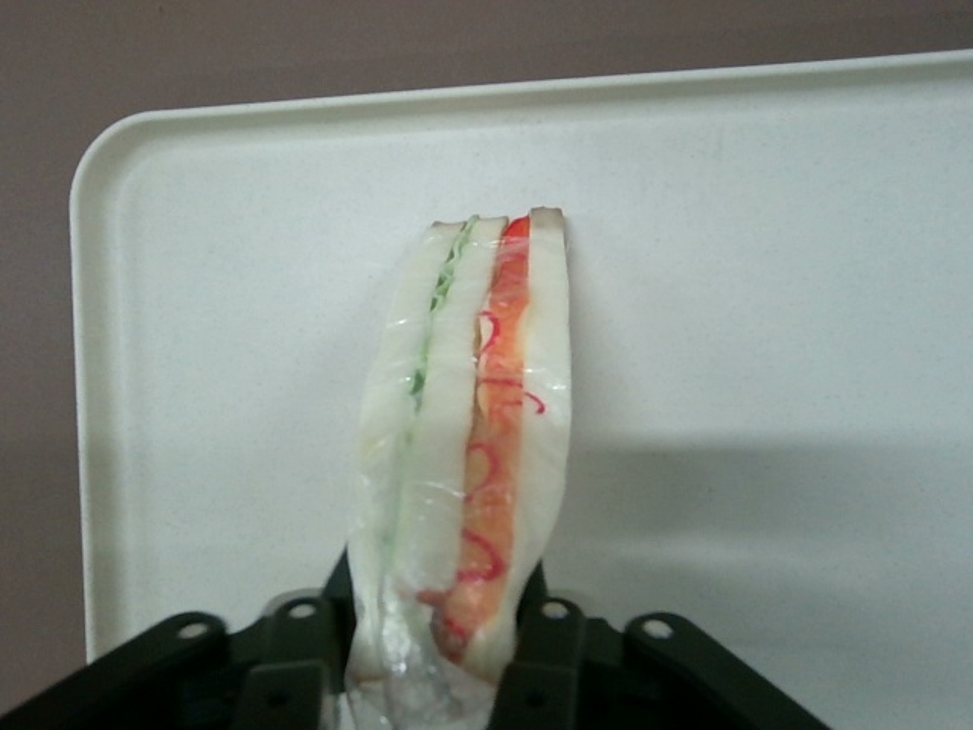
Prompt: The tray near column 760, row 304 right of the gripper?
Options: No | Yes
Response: Yes

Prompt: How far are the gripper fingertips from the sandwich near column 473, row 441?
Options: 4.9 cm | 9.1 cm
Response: 4.9 cm

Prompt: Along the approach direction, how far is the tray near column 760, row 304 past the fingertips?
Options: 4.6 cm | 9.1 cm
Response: 4.6 cm

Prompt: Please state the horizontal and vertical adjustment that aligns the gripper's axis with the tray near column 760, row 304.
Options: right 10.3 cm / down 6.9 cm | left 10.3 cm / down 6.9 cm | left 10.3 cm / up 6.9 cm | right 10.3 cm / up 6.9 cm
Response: right 10.3 cm / up 6.9 cm

